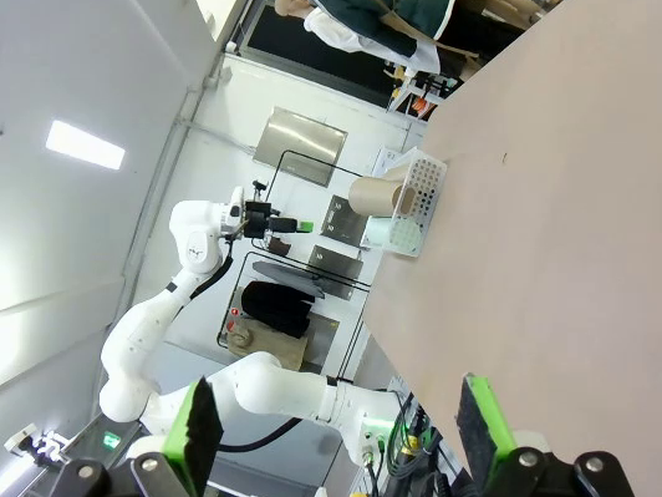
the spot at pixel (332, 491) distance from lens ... 3.7m.
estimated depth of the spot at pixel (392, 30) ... 2.0m.
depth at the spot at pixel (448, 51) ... 2.2m.
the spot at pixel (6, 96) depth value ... 1.6m.
